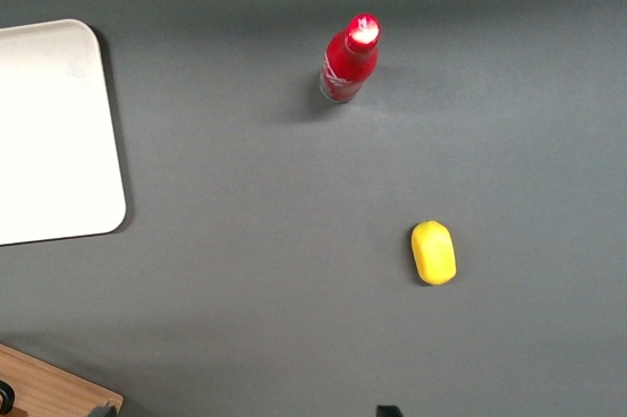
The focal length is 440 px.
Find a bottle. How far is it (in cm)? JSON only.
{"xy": [350, 54], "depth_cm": 41.1}
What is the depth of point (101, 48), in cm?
53.4
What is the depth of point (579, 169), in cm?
54.6
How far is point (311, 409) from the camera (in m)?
0.615
